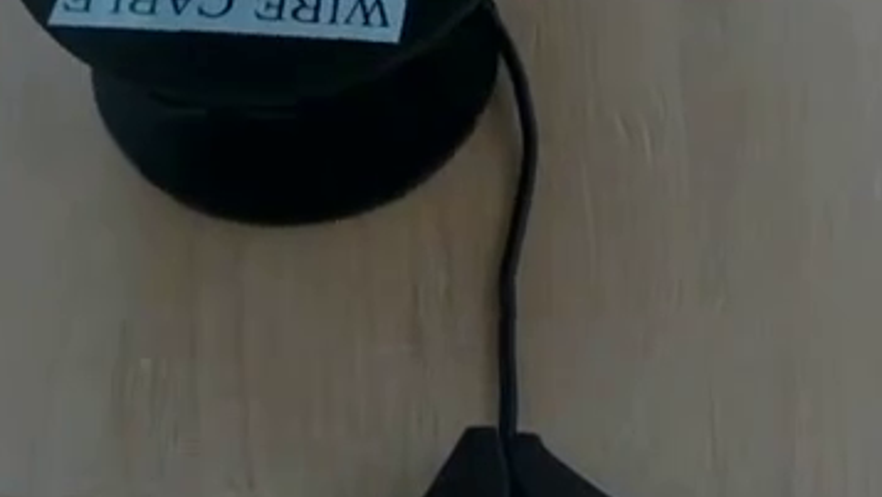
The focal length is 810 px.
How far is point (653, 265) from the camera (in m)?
0.108
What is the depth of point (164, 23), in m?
0.093
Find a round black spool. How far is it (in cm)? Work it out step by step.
Pixel: (344, 152)
Edge pixels: (72, 53), (497, 53)
Size in the image = 497 - 72 = 425 px
Physical size ~ 5.7 cm
Distance = focal length * physical size / size in the image = 810 * 5.7 / 425 = 10.9 cm
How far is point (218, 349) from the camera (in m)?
0.106
